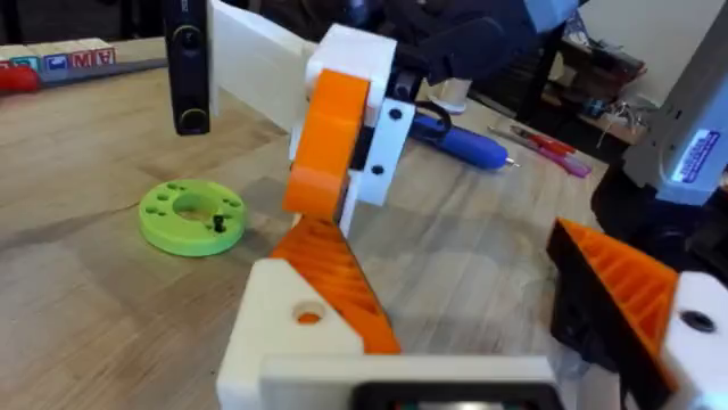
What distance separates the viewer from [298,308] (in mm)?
111

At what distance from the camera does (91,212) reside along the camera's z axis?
1.162ft

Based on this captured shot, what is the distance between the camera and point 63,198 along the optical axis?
0.357 meters

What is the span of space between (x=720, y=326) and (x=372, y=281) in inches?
11.69

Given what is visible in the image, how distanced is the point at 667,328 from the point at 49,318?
1.091 ft

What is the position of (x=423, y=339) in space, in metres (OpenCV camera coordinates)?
(0.054, 0.111, 0.353)

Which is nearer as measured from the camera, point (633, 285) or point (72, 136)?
point (633, 285)

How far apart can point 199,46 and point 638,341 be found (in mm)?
298

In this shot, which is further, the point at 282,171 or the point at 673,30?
the point at 673,30

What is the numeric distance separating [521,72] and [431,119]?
1135 mm

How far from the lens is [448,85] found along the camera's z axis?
79.0cm

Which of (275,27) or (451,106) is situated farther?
(451,106)

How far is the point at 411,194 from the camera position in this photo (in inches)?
21.02

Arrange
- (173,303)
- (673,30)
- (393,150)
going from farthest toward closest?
(673,30) > (173,303) > (393,150)

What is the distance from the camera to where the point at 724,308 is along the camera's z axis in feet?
0.363

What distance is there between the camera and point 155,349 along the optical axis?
27.9 centimetres

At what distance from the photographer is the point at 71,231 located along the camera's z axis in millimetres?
332

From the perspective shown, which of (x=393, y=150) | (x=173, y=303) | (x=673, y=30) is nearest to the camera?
(x=393, y=150)

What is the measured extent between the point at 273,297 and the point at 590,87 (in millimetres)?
2097

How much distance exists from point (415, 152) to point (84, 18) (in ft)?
9.989

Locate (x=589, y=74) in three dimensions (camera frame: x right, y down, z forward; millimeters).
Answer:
(1003, -590, 1815)

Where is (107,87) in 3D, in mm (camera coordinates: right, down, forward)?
(-319, -153, 520)

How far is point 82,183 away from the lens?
1.239 feet
